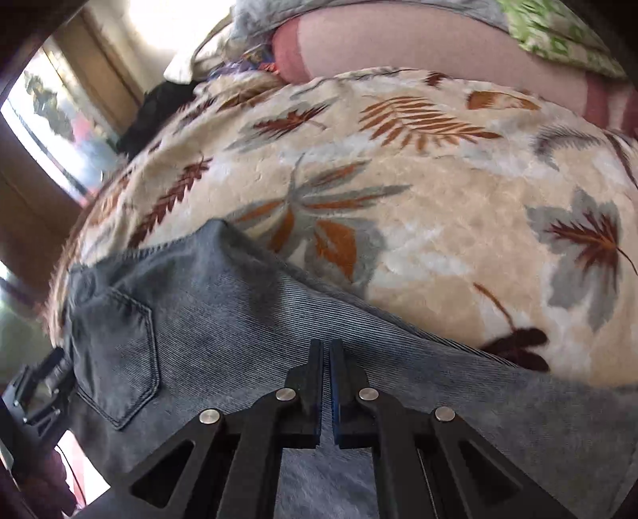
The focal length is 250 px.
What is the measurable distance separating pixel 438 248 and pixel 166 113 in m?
0.802

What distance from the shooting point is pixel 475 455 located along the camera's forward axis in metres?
0.047

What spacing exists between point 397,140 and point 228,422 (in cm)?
25.2

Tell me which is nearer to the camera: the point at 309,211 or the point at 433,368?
the point at 433,368

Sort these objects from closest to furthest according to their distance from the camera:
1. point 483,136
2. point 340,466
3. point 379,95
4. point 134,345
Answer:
point 340,466 → point 134,345 → point 483,136 → point 379,95

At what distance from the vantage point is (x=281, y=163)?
22.9cm

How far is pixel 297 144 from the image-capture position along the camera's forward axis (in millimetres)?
239

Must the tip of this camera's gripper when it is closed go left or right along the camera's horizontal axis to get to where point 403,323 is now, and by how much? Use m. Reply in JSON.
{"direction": "right", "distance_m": 0.041}

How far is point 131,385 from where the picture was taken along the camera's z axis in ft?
0.391

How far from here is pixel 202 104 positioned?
16.98 inches

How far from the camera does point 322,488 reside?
0.087 metres

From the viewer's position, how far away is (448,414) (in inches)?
2.52

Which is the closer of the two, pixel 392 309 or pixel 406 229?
pixel 392 309

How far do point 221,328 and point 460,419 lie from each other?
4.91 inches

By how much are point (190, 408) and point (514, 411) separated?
0.569 feet

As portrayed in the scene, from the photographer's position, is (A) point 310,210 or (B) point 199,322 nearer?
(B) point 199,322

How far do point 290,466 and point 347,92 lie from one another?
42.5 cm

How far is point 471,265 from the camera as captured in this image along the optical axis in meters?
0.135

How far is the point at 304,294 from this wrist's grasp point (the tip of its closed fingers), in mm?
33

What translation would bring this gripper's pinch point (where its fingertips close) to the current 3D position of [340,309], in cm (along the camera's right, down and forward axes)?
(0.8, -2.2, 0.0)

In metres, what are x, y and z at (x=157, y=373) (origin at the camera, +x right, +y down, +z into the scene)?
(-0.105, 0.058, 0.122)

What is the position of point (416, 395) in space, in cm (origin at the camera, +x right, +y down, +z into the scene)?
(4.4, 5.4, 10.2)

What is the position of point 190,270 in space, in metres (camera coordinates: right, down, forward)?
(-0.093, -0.008, 0.153)

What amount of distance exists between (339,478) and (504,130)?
33.9 cm

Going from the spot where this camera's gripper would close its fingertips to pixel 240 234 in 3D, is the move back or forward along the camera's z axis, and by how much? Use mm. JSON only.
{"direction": "forward", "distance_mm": 39}

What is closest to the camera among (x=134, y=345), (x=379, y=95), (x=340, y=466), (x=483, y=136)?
(x=340, y=466)

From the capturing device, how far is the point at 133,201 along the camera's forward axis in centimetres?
26.0
